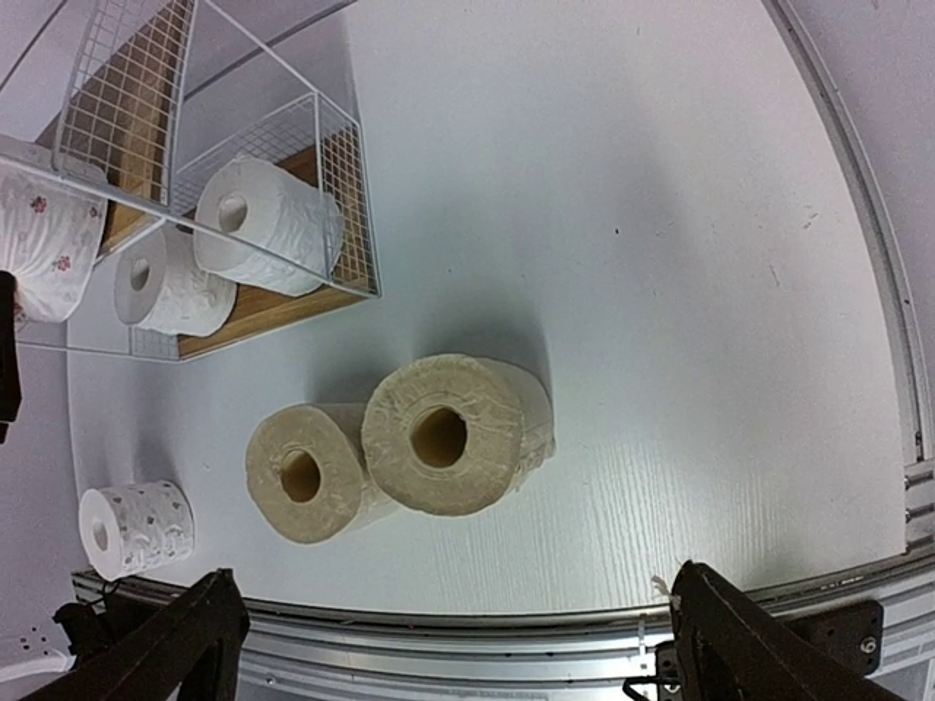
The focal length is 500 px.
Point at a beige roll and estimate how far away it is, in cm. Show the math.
Position in the image: (456, 424)
Edges: (458, 355), (458, 514)
Span in pixels = 514 − 355 = 159 px
Actual span ≈ 10.2 cm
Distance from the camera = focal length × actual span / span in pixels = 500 × 10.2 / 159 = 32.1 cm
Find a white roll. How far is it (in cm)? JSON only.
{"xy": [135, 526], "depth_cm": 46.8}
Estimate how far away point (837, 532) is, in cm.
30.4
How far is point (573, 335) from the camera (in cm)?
39.9
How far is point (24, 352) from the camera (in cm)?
63.7
